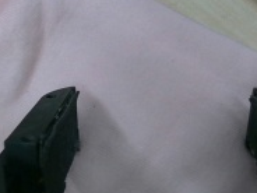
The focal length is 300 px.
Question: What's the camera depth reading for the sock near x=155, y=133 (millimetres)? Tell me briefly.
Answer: Estimated at 113 mm.

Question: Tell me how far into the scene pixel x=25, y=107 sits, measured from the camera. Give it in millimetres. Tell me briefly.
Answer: 118 mm from the camera.

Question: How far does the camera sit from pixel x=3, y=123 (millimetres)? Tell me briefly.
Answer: Looks like 116 mm.

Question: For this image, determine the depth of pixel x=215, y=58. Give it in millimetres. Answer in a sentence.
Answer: I'd estimate 120 mm.

